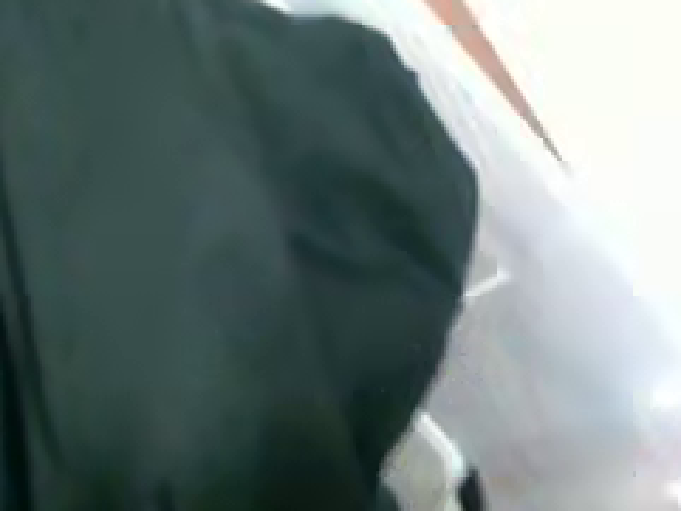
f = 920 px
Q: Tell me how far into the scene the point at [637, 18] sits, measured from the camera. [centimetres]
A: Somewhere near 43.4 centimetres.
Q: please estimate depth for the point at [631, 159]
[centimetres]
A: Maybe 46.7 centimetres.
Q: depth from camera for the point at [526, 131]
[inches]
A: I'd estimate 20.0 inches.
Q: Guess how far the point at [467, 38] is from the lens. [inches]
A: Depth: 19.9 inches.
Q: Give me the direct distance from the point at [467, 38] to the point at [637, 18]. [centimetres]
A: Approximately 9.8 centimetres.
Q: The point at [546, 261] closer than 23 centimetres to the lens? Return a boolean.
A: False
